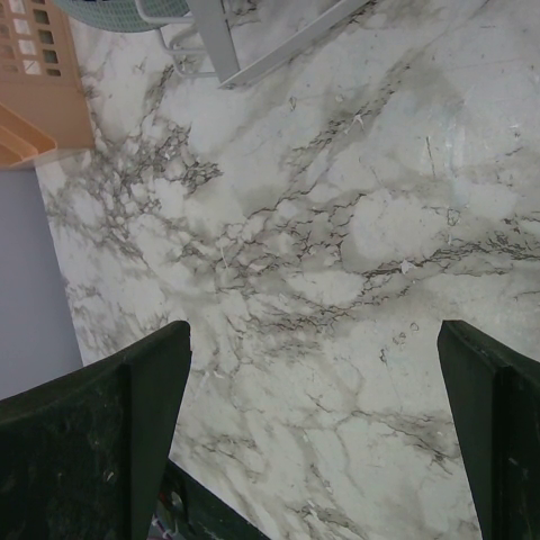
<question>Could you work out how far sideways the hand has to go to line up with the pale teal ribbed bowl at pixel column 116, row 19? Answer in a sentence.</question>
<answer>Laterally, the pale teal ribbed bowl at pixel column 116, row 19 lies away from the gripper tips by 105 mm to the left.</answer>
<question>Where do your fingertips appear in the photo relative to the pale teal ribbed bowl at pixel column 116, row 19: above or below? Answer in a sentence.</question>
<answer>In the photo, the fingertips are below the pale teal ribbed bowl at pixel column 116, row 19.</answer>
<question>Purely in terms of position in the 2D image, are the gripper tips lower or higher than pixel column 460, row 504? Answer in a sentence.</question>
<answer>In the 2D image, the gripper tips appear higher than pixel column 460, row 504.</answer>
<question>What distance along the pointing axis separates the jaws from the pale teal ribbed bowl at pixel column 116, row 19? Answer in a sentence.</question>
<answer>Along the tool axis, the pale teal ribbed bowl at pixel column 116, row 19 sits beyond the tool tip by 169 mm.</answer>
